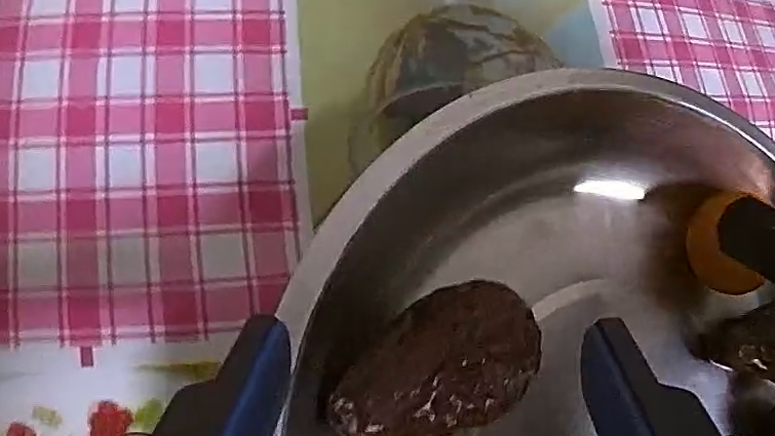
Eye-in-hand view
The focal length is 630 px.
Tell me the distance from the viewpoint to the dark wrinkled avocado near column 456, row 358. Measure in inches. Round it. 6 in
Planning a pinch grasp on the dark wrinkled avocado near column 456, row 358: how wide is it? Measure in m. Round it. 0.03 m
